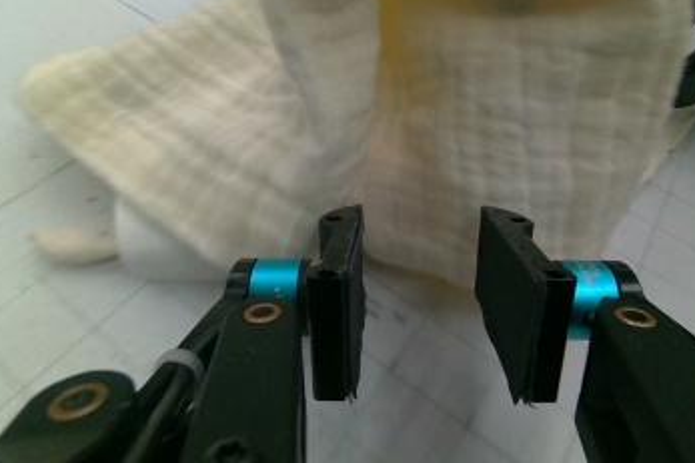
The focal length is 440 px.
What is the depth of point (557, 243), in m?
0.127
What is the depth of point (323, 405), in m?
0.114
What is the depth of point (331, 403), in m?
0.114
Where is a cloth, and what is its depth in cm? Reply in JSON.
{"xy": [547, 127], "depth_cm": 13.2}
